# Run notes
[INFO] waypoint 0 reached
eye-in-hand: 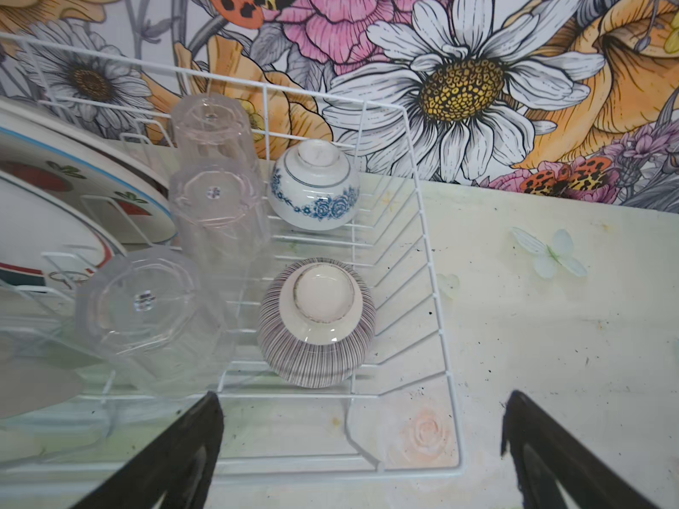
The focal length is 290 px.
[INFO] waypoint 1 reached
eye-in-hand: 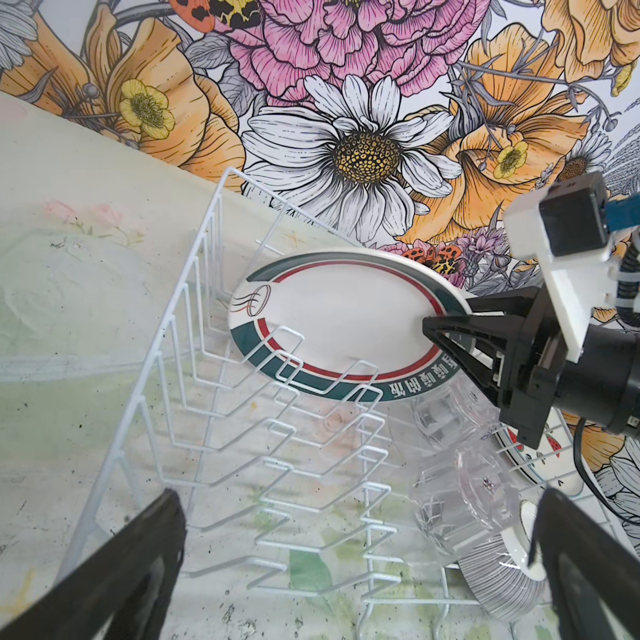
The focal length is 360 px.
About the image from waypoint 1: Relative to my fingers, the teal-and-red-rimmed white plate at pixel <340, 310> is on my left.
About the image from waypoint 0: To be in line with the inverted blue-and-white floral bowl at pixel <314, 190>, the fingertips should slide 0.051 metres left.
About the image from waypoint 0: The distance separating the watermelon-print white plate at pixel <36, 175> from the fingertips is 0.242 metres.
